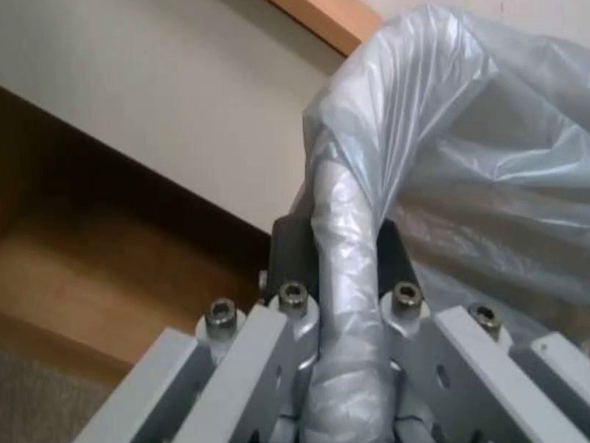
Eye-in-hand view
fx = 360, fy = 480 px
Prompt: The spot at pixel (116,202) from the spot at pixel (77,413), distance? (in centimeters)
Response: Around 25.4 centimeters, point to point.

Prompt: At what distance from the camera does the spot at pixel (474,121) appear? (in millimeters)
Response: 152 millimeters.

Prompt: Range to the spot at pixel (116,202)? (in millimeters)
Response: It's 607 millimeters away.

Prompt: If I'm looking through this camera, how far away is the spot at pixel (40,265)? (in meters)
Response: Depth: 0.475 meters.

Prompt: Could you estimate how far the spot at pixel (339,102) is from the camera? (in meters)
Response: Roughly 0.122 meters from the viewpoint.

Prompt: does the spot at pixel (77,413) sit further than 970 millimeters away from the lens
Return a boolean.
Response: False

